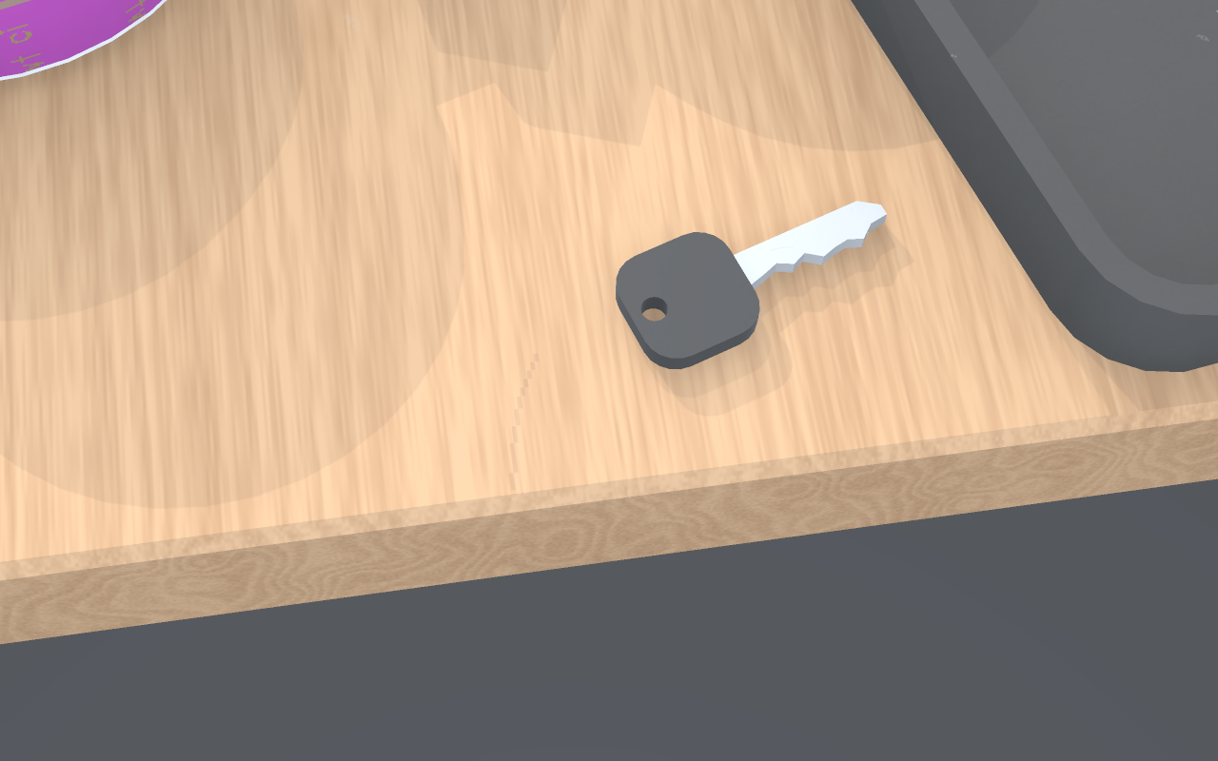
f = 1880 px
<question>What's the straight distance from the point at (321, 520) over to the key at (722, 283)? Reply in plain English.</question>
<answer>Taking depth into account, the point at (321, 520) and the key at (722, 283) are 6.8 cm apart.</answer>
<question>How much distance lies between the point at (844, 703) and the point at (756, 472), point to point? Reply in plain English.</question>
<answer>The distance of the point at (844, 703) from the point at (756, 472) is about 81.8 cm.</answer>
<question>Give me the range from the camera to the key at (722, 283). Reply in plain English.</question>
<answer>Seen from the camera, the key at (722, 283) lies at a depth of 27.9 cm.</answer>
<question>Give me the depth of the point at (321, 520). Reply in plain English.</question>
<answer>The camera depth at the point at (321, 520) is 26.6 cm.</answer>
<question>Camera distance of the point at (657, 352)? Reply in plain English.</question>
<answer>The distance between the camera and the point at (657, 352) comes out to 27.4 cm.</answer>
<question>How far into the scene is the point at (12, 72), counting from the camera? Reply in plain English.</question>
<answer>Seen from the camera, the point at (12, 72) lies at a depth of 29.1 cm.</answer>
